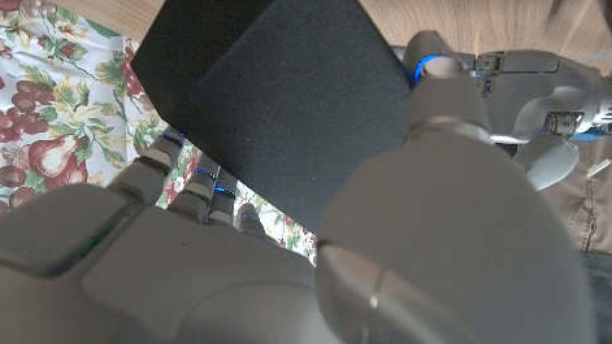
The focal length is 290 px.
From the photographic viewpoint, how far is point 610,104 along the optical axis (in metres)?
0.333

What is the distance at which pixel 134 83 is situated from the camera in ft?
1.641

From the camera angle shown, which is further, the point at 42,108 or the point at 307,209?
the point at 42,108

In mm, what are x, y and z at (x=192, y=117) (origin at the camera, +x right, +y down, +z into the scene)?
(-52, -23, 127)

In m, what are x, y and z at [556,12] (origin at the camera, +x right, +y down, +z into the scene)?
(0.307, -0.184, 0.384)

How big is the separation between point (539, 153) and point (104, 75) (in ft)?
2.062

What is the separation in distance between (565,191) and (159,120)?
1254 millimetres

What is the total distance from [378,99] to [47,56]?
526 mm

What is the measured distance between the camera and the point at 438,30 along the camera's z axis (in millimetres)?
435

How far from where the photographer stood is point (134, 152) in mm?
491

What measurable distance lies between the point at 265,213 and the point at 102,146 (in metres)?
0.457

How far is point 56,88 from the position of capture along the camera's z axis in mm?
406

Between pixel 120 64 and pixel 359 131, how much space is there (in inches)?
20.97

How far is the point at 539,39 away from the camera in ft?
1.477

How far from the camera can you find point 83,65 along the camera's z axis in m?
0.443

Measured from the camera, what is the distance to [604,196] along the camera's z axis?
3.242ft

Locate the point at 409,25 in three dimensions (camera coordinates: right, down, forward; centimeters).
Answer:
(14.7, -19.6, 42.4)

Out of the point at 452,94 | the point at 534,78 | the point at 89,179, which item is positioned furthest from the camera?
the point at 89,179

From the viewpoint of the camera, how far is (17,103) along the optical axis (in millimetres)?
363

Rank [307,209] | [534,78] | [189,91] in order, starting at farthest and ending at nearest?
[534,78] → [307,209] → [189,91]

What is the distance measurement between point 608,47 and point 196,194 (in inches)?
24.20

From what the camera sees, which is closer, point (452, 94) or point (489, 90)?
point (452, 94)

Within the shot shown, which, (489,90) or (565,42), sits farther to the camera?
(565,42)
